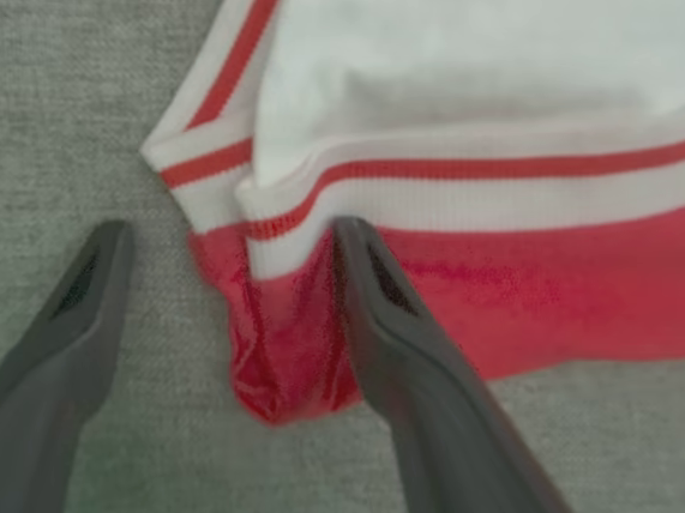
[INFO] point (468, 144) depth from viewpoint: 0.11 m.
[INFO] distance from point (335, 52) to point (468, 144): 0.03 m.
[INFO] point (433, 260) distance from viewpoint: 0.11 m.
[INFO] point (286, 420) depth: 0.10 m.
